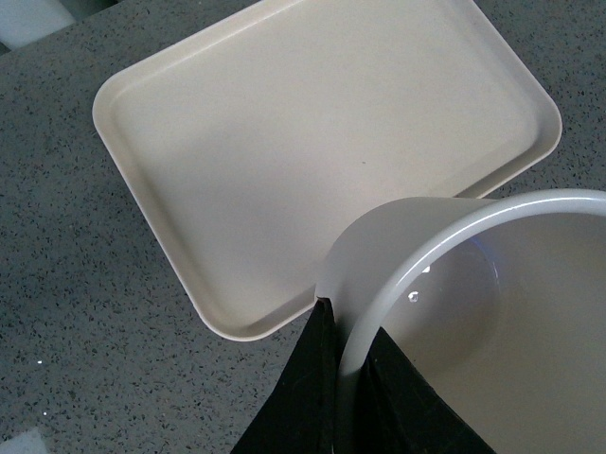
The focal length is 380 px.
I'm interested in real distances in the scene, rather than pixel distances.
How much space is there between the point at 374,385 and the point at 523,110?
0.992 feet

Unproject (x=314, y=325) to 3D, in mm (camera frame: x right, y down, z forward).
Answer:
(3, 21, 86)

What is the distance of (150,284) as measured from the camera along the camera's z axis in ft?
0.823

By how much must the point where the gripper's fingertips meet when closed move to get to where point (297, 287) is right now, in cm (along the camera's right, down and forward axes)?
(-1.2, 1.5, 15.3)

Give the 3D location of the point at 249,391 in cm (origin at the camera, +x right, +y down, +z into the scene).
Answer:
(-3.3, 10.0, 23.8)

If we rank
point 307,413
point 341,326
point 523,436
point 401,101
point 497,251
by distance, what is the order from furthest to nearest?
point 401,101
point 497,251
point 523,436
point 341,326
point 307,413

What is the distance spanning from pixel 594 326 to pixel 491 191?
175 mm

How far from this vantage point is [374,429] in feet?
0.219

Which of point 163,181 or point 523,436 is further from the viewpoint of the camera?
point 163,181

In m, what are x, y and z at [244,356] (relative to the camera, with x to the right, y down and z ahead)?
(-0.037, 0.080, 0.243)

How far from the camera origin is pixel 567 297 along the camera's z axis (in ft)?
0.419

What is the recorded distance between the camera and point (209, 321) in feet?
0.790

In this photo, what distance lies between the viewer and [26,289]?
24.7cm

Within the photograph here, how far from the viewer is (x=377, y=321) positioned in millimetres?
73

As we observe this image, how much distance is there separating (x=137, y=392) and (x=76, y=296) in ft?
0.247

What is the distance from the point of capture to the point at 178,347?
242mm

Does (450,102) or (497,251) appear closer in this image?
(497,251)

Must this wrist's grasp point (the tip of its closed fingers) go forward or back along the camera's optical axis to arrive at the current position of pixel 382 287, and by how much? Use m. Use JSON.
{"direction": "back", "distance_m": 0.029}

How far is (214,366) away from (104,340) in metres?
0.073

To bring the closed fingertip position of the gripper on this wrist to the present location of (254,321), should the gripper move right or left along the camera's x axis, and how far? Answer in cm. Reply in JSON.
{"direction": "left", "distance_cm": 4.0}

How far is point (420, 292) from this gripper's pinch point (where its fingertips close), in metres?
0.075

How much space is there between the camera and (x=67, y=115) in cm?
27.8

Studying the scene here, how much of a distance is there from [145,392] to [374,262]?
20.8cm

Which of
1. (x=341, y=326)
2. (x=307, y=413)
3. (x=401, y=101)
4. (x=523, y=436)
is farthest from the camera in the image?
(x=401, y=101)

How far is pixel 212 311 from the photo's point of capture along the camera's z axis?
24.8cm

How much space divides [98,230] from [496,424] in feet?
0.832

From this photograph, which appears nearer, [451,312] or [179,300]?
[451,312]
